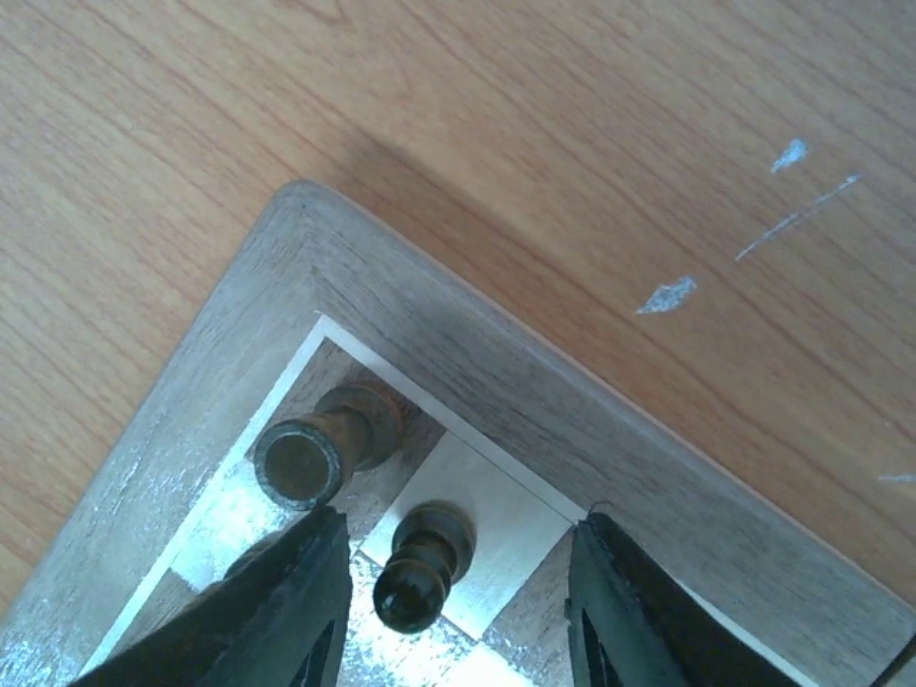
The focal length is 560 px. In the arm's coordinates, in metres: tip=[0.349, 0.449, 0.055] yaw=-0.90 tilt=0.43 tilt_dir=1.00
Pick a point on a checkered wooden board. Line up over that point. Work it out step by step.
Checkered wooden board: pixel (473, 358)
Where the gripper would land: (464, 541)
Error right in the image: about -0.001 m
Error up in the image: about 0.030 m
Image right, in the arm's axes = (cos(yaw), sin(yaw)) = (cos(-0.90), sin(-0.90)) = (0.622, -0.783)
Image up, in the arm's axes = (-sin(yaw), cos(yaw)) = (0.783, 0.622)
Move = error right * image right + error up * image up = -0.001 * (0.622, -0.783) + 0.030 * (0.783, 0.622) = (0.023, 0.019) m
Goal = tip + move = (0.349, 0.449) + (0.023, 0.019) = (0.372, 0.468) m
Length of the move = sqrt(0.023^2 + 0.019^2) = 0.030 m
Lined up before the move (within 0.02 m)? 0.030 >= 0.02, so no
